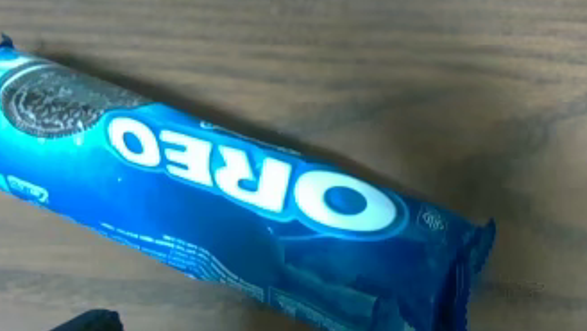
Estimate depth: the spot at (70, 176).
Its depth is about 7.2 inches.

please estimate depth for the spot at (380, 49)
8.6 inches, roughly.

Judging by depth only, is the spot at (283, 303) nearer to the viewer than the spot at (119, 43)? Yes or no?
Yes.

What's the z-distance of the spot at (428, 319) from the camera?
Close to 5.9 inches.

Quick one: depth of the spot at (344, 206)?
It's roughly 6.5 inches from the lens.

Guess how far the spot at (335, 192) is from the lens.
Close to 6.5 inches.

